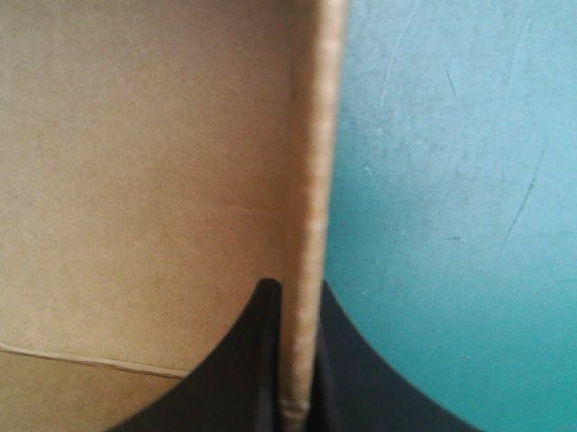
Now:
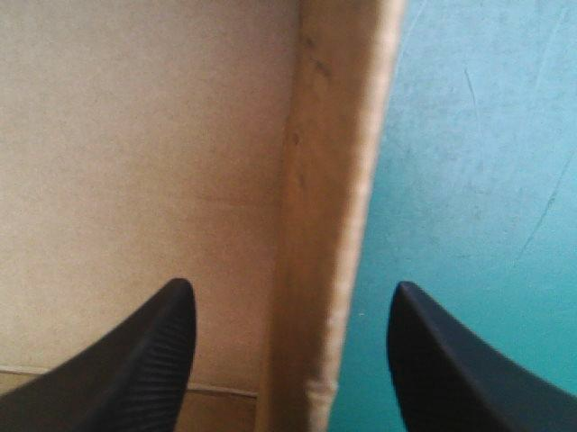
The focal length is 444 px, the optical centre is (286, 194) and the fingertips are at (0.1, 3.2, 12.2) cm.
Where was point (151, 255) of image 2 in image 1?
[173, 254]
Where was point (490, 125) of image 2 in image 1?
[472, 119]
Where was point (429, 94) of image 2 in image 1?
[417, 93]
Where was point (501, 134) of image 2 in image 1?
[482, 127]
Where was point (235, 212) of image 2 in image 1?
[250, 215]
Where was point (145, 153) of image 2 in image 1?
[165, 159]
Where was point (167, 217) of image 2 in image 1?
[187, 219]
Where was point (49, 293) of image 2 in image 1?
[82, 287]
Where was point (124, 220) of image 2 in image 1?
[148, 221]
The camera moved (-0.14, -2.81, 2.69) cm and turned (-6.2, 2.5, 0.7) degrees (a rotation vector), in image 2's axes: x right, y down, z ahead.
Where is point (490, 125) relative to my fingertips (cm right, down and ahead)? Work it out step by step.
Same point in image 1: (472, 119)
Lens distortion: small
Without the rotation = (472, 119) rotated by (6.2, -2.5, -0.7) degrees = (453, 68)
Shift in y = 68 - 125 = -57 px
Pixels from centre = 68 - 194 = -126 px
Depth = (focal length * move down - pixels from centre * move ahead) / shift = (444 * (-2.81) - (-126) * 2.69) / (-57) = (-1247.64 - (-338.94)) / (-57) = -908.7 / (-57) = 15.9 cm
Right of the camera = (x - centre x) * depth / focal length = (490 - 286) * 15.9 / 444 = 7.3 cm
Down from the camera = (y - centre y) * depth / focal length = (125 - 194) * 15.9 / 444 = -2.5 cm
From the fingertips = (right, down, depth) - fingertips = (7.3, -2.5, 15.9) - (0.1, 3.2, 12.2) = (7.2, -5.7, 3.7) cm
Between the fingers? no
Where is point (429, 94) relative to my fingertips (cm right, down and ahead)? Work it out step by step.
Same point in image 1: (417, 93)
Lens distortion: small
Without the rotation = (417, 93) rotated by (6.2, -2.5, -0.7) degrees = (398, 41)
Shift in y = 41 - 94 = -53 px
Pixels from centre = 41 - 194 = -153 px
Depth = (focal length * move down - pixels from centre * move ahead) / shift = (444 * (-2.81) - (-153) * 2.69) / (-53) = (-1247.64 - (-411.57)) / (-53) = -836.07 / (-53) = 15.8 cm
Right of the camera = (x - centre x) * depth / focal length = (429 - 286) * 15.8 / 444 = 5.1 cm
Down from the camera = (y - centre y) * depth / focal length = (94 - 194) * 15.8 / 444 = -3.6 cm
From the fingertips = (right, down, depth) - fingertips = (5.1, -3.6, 15.8) - (0.1, 3.2, 12.2) = (5.0, -6.8, 3.6) cm
Between the fingers? no
